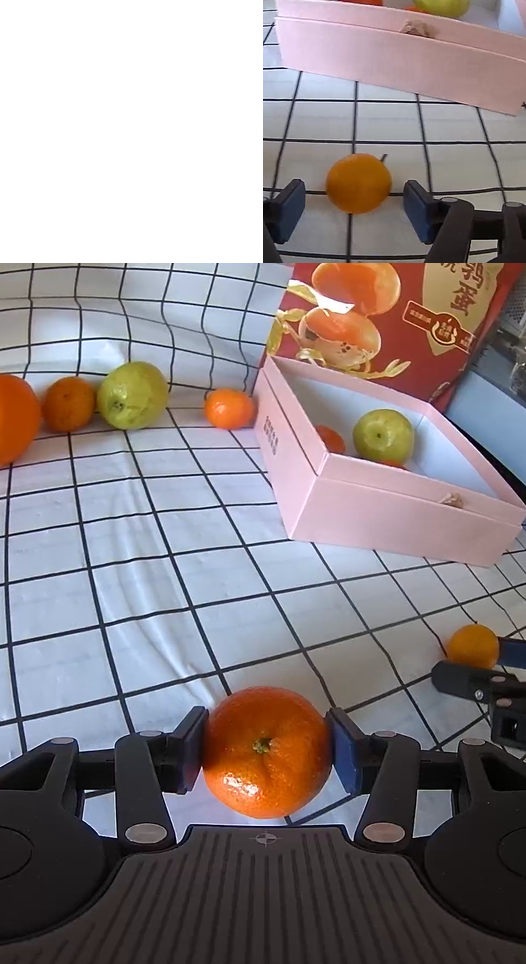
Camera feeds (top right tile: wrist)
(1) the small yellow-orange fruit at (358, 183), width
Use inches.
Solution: ~1.4 inches.
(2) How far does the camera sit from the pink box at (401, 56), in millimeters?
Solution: ~209 millimeters.
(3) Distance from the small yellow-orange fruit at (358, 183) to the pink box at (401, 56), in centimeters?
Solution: ~10.4 centimeters.
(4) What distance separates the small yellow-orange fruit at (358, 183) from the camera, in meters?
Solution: ~0.147 meters.
